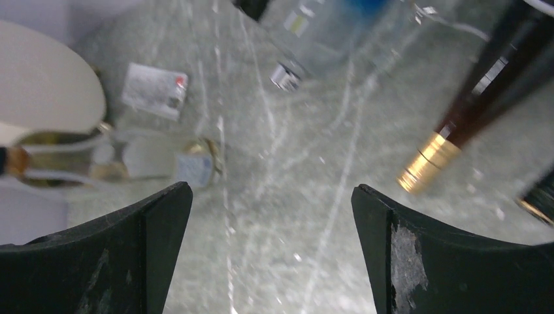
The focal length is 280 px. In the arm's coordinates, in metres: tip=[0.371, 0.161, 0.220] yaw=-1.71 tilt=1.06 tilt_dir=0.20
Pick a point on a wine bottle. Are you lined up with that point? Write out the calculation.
Wine bottle: pixel (510, 72)
Where the gripper would land if it went straight down: (369, 186)
Gap right in the picture ≈ 0.128 m
Gap up in the picture ≈ 0.093 m
Picture right, in the arm's axes = (cos(yaw), sin(yaw)) = (cos(-1.71), sin(-1.71)) = (-0.139, -0.990)
Picture up, in the arm's axes = (-sin(yaw), cos(yaw)) = (0.990, -0.139)
Move = gap right × picture right + gap up × picture up = 0.128 × (-0.139, -0.990) + 0.093 × (0.990, -0.139) = (0.074, -0.140) m
Target = tip + move = (0.371, 0.161) + (0.074, -0.140) = (0.445, 0.021) m
Length of the move = √(0.074² + (-0.140)²) = 0.158 m
Lined up (within 0.02 m)? 0.158 ≥ 0.02, so no
